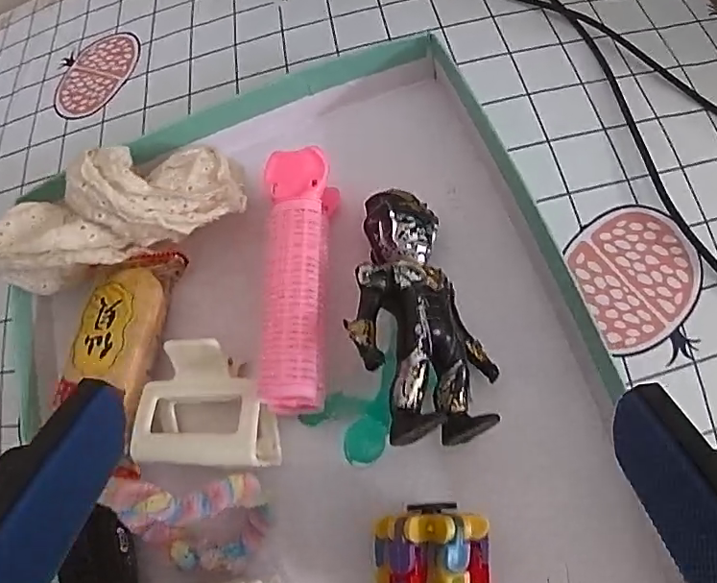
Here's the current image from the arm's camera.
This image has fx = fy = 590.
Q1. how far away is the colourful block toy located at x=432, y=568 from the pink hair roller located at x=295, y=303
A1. About 4.1 inches.

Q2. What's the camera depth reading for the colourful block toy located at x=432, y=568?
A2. About 7.0 inches.

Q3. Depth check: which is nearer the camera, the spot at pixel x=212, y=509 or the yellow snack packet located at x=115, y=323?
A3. The spot at pixel x=212, y=509.

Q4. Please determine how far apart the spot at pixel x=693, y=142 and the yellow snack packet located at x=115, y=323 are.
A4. About 10.9 inches.

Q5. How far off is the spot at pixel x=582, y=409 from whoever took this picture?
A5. About 8.5 inches.

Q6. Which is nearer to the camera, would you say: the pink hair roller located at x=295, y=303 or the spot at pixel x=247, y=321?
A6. The pink hair roller located at x=295, y=303.

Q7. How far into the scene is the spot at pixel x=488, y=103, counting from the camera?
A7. About 10.9 inches.

